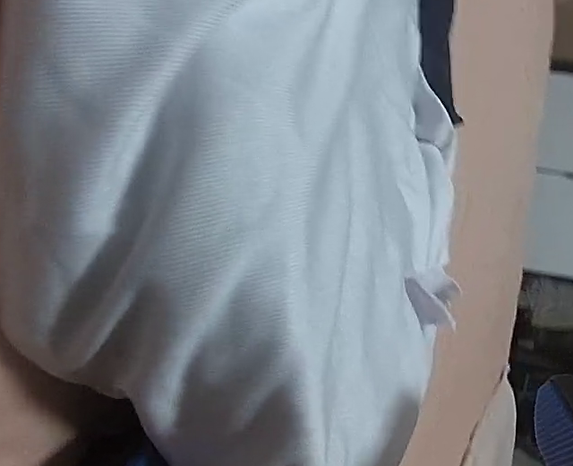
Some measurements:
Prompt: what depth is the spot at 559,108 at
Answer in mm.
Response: 1729

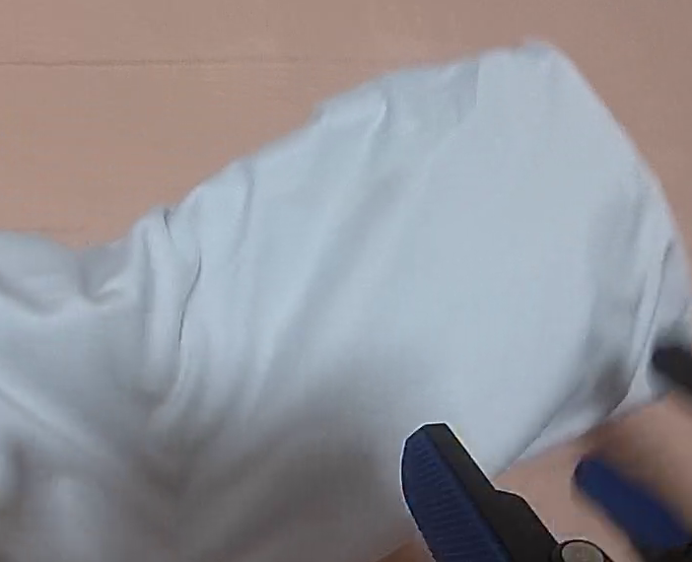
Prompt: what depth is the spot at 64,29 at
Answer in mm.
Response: 219

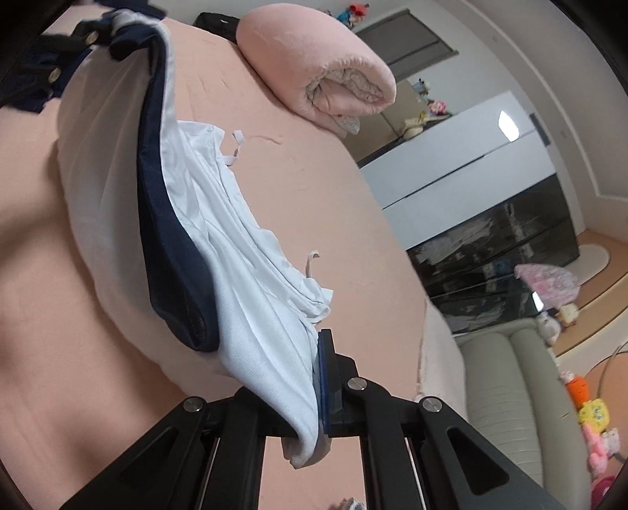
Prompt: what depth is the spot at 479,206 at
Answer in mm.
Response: 1459

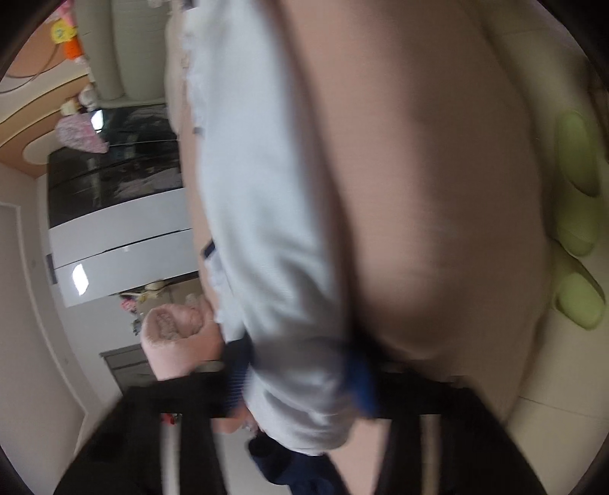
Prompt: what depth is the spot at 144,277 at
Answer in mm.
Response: 1645

